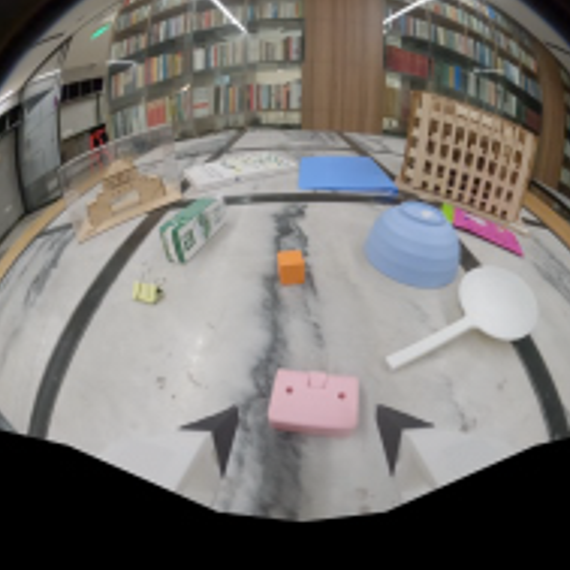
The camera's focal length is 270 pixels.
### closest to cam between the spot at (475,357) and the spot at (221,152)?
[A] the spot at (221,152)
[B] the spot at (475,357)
B

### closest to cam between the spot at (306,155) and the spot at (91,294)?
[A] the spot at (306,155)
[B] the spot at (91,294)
B

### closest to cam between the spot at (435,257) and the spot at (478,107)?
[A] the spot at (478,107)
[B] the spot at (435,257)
B

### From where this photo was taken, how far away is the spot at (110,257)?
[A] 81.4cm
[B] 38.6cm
B

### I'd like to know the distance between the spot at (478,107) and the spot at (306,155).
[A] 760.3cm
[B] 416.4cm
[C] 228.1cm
C

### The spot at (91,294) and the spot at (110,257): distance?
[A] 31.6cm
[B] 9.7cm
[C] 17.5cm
B

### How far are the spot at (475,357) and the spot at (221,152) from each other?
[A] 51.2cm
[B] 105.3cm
B

